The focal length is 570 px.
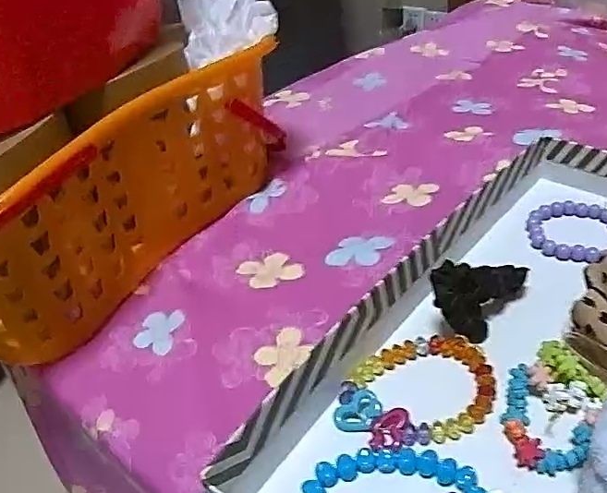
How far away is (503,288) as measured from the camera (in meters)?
0.281

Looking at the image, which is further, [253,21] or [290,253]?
[253,21]

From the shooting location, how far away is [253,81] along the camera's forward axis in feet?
1.354

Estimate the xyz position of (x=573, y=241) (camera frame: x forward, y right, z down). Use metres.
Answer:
(0.329, 0.167, -0.008)

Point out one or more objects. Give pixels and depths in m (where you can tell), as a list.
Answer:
- striped-rim tray (330, 363): 0.257 m
- rainbow bracelet (427, 386)
- orange basket (99, 224): 0.352 m
- purple bracelet (575, 229)
- blue bead bracelet (385, 487)
- black scrunchie (478, 294): 0.278 m

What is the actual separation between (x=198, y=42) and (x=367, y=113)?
21.9 centimetres

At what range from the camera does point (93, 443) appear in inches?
12.09

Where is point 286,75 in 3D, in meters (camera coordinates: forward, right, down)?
(1.496, -0.066, -0.461)

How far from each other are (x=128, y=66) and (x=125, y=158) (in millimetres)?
68

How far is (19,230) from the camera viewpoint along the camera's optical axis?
0.959 feet

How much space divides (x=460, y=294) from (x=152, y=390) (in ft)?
0.573

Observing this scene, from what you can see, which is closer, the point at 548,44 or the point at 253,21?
the point at 253,21

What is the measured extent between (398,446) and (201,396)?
0.113m

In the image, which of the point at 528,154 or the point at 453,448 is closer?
the point at 453,448

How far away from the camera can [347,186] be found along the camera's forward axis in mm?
432

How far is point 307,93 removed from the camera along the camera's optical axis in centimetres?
63.1

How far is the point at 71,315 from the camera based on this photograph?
0.341m

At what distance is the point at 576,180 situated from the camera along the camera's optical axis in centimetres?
37.6
